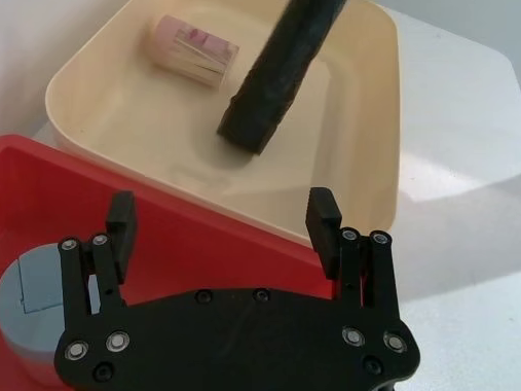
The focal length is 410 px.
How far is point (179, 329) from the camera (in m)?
0.100
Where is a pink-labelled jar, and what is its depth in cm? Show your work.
Location: (186, 46)
Edges: (177, 73), (197, 28)
Size in the image = sqrt((197 - 177)**2 + (73 - 28)**2) = 49 px
Real size ~ 5.0 cm
Depth = focal length * real size / size in the image = 410 * 5.0 / 49 = 41.8 cm
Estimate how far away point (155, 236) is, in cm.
25.3
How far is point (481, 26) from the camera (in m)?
0.631
